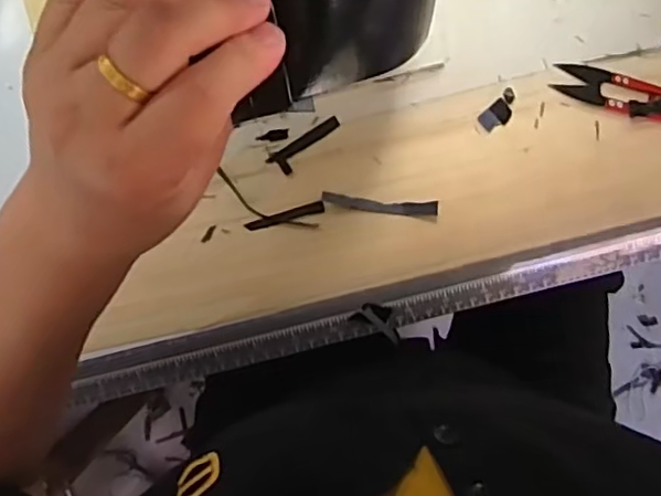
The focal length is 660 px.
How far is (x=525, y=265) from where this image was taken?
43.0 cm

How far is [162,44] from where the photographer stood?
0.206m

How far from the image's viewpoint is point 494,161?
0.426 meters

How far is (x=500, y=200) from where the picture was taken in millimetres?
425

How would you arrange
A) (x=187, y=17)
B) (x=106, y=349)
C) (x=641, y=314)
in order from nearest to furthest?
(x=187, y=17), (x=106, y=349), (x=641, y=314)

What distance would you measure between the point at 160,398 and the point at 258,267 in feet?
2.708

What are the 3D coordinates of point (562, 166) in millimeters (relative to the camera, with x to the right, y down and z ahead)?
(149, -52, 425)

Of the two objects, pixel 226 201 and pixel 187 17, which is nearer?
pixel 187 17

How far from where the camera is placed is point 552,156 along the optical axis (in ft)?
1.395

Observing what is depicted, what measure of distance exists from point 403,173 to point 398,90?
5.3 centimetres

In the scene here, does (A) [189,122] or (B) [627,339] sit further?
(B) [627,339]

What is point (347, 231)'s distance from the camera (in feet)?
1.383

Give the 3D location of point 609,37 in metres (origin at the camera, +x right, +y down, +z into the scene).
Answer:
(0.178, -0.135, 0.424)

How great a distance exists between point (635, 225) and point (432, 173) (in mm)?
137

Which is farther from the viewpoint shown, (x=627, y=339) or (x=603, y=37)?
(x=627, y=339)

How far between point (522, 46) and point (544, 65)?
19 mm

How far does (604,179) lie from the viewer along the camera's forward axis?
1.396ft

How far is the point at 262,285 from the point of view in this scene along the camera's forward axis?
0.425m

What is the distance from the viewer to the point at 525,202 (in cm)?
42.5

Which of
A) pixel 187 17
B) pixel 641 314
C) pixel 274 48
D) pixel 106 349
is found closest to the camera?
pixel 187 17

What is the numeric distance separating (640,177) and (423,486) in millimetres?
267

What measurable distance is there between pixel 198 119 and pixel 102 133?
30 mm

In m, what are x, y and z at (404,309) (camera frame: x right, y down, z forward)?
(0.049, 0.041, 0.435)
